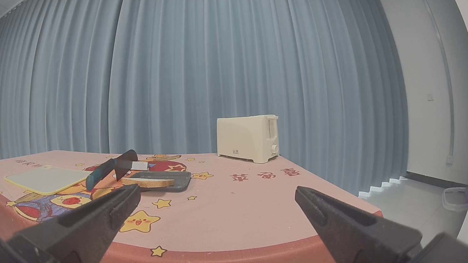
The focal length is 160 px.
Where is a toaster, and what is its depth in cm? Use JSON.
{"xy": [243, 137], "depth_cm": 56.5}
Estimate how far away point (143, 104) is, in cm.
122.9
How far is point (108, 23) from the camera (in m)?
1.233
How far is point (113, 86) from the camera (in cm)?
117.9
